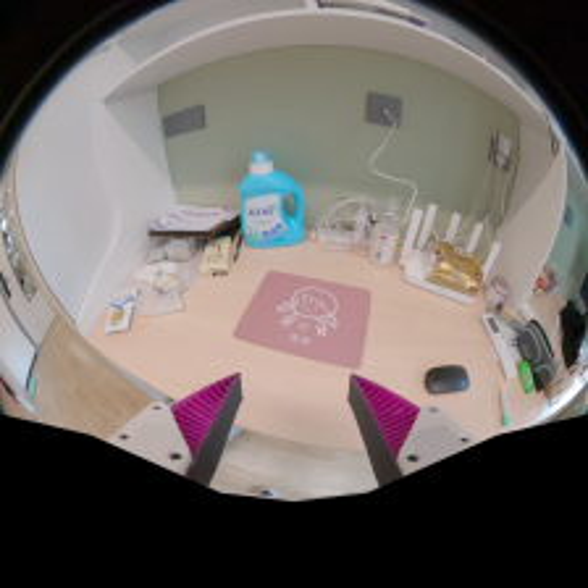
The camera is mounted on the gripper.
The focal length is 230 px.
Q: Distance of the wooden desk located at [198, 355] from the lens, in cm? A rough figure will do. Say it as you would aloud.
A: Forty-two centimetres.
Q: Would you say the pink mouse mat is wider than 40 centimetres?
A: Nope.
